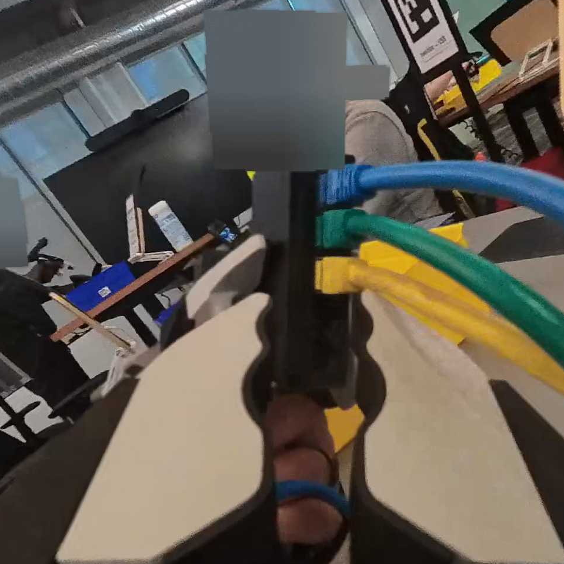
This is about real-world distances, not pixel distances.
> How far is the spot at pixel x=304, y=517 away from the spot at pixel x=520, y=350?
0.152 metres
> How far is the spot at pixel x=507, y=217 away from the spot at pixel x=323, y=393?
0.637 metres
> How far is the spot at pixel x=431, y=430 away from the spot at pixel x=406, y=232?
0.051 metres
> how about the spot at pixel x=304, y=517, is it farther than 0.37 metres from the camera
no
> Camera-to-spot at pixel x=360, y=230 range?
0.140 metres
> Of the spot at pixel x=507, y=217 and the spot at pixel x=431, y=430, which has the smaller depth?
the spot at pixel x=431, y=430
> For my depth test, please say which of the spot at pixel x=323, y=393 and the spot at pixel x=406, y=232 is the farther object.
the spot at pixel x=323, y=393
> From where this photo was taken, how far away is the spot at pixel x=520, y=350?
0.085 metres
